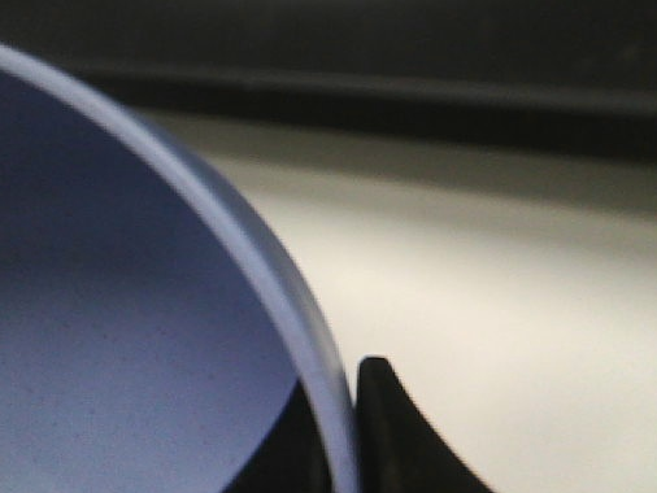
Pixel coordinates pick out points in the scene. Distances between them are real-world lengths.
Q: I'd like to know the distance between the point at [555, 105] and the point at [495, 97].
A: 1.0 inches
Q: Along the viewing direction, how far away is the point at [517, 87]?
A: 10.4 inches
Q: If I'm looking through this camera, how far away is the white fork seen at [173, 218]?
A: no white fork in view
